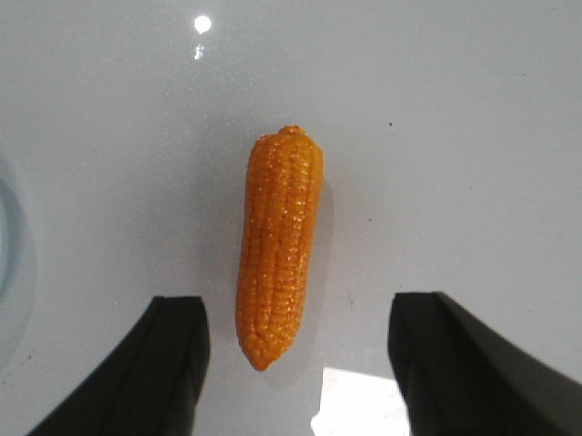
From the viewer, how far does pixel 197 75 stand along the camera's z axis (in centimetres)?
30.0

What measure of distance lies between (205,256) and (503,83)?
22.5 cm

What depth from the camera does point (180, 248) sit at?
28.5 cm

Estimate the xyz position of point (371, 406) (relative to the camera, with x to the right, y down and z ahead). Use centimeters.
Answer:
(5.0, 12.0, 27.1)

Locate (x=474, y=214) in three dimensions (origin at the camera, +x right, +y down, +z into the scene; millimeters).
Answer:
(118, 5, 286)

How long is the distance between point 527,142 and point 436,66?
0.252 feet

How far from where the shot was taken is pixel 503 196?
11.30 inches

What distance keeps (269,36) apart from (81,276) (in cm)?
19.9

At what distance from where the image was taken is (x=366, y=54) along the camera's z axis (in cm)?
30.1

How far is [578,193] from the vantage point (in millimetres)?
287

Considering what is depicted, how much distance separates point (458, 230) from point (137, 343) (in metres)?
0.238

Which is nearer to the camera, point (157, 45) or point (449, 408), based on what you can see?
point (449, 408)

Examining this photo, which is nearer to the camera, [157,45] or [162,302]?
[162,302]

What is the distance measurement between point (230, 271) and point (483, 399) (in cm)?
21.5

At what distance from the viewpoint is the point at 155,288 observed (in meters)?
0.282

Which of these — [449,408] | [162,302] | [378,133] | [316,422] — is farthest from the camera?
[378,133]

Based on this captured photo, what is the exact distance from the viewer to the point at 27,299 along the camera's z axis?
28.2cm

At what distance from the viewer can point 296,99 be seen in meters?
0.297

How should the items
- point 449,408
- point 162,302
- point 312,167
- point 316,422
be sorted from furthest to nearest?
point 316,422, point 312,167, point 162,302, point 449,408

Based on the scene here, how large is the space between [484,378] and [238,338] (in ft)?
0.619

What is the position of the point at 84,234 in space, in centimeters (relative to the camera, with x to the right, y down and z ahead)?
(-13.0, 1.7, 28.7)

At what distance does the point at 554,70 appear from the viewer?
0.976 feet
